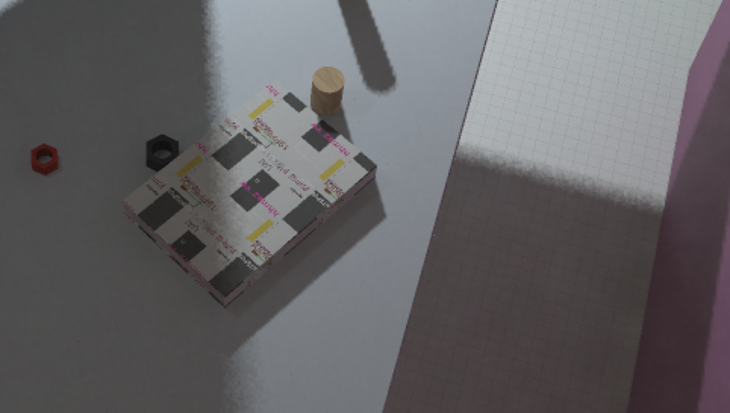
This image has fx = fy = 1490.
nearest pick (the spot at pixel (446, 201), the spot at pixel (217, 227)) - the spot at pixel (217, 227)
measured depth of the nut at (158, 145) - 1.47 meters
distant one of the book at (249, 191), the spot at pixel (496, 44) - the spot at pixel (496, 44)
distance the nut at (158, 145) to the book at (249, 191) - 0.11 meters
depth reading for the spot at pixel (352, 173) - 1.46 meters
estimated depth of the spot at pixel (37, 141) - 1.47 meters
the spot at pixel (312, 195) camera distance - 1.44 meters
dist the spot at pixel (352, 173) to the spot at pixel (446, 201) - 0.96 meters
